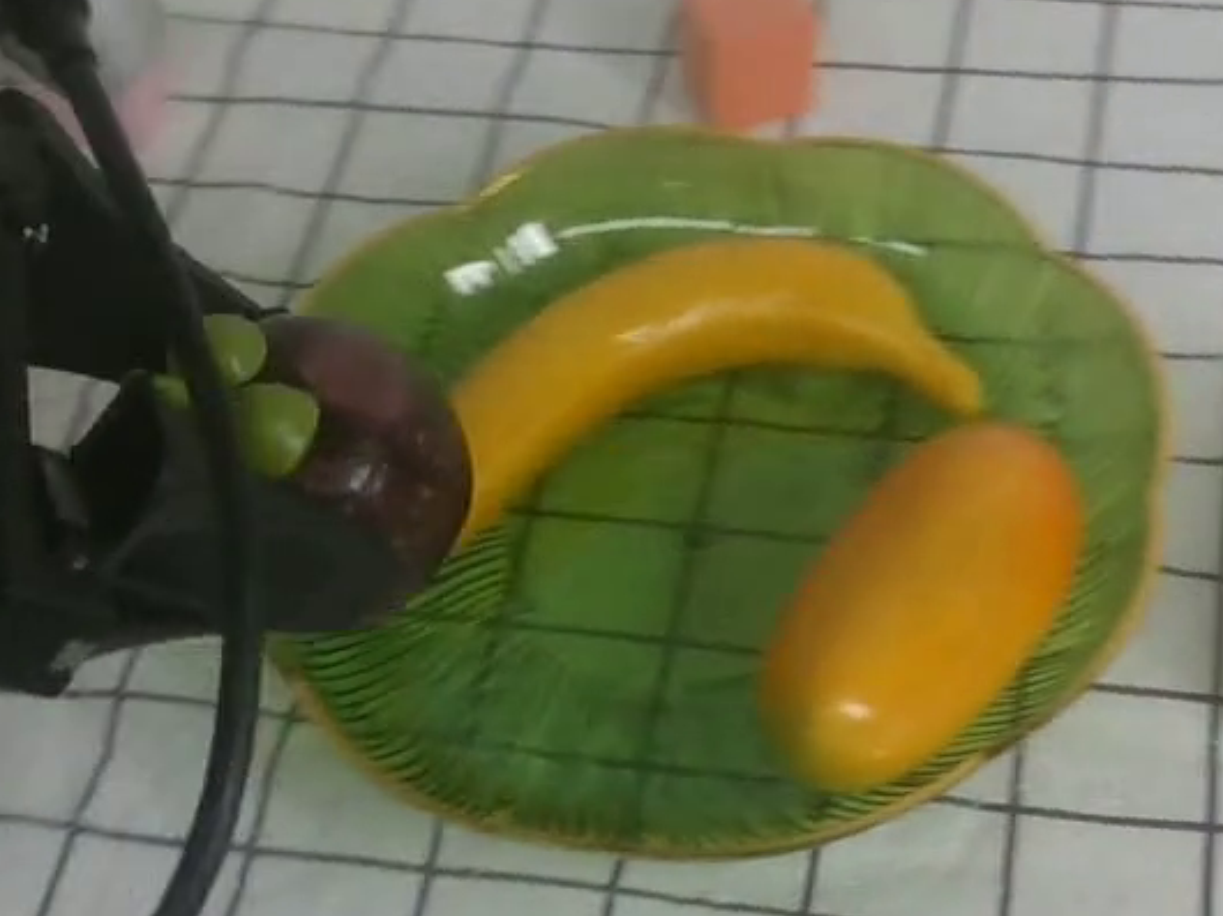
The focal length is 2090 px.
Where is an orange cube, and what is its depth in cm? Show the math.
Location: (751, 42)
Edge pixels: (680, 56), (817, 39)
Apparent size = √((817 - 680)² + (56 - 39)²) = 138 px
Physical size ≈ 4.5 cm
Depth = focal length · physical size / apparent size = 2090 · 4.5 / 138 = 68.2 cm
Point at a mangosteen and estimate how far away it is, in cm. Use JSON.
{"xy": [368, 467], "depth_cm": 41.3}
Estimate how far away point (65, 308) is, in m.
0.397
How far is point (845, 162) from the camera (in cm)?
62.5
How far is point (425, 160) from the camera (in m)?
0.698
